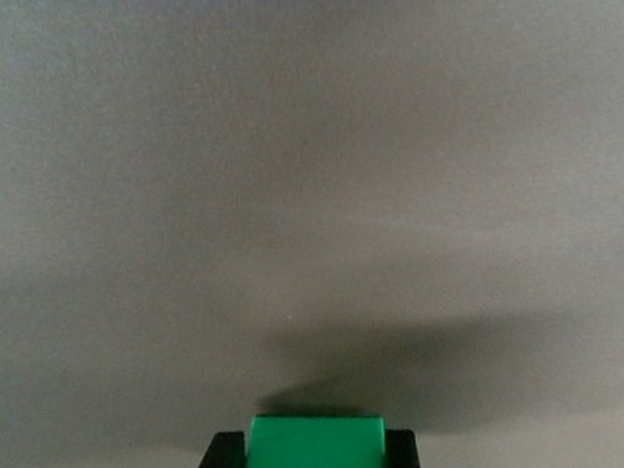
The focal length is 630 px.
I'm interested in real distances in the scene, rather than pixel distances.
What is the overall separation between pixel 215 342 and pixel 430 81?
82 mm

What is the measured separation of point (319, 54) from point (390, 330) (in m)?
0.068

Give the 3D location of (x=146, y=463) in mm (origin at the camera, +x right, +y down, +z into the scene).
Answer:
(-47, 66, 181)

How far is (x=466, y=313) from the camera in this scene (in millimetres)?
147

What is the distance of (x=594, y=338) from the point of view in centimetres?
14.8

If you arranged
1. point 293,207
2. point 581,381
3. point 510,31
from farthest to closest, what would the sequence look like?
point 581,381 > point 293,207 > point 510,31

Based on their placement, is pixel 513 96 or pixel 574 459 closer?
pixel 513 96

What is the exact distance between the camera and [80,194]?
13.7 cm

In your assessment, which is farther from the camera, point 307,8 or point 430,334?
point 430,334

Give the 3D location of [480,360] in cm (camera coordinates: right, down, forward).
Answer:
(4.2, 3.2, 15.4)

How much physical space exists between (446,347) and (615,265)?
4.4 cm

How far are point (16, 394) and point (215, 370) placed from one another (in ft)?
0.179

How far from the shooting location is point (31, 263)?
14.7 cm

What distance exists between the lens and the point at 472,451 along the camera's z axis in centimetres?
17.1

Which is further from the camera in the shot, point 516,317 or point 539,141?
point 516,317

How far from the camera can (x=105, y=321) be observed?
155mm

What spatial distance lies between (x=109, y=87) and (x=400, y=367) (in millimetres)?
93

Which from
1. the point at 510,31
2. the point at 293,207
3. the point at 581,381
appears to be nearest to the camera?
the point at 510,31

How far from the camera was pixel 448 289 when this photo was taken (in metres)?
0.144

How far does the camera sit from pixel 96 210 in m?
0.139

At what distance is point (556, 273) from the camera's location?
139mm

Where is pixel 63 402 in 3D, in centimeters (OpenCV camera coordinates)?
(-6.6, 4.5, 17.0)

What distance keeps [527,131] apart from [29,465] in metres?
0.164
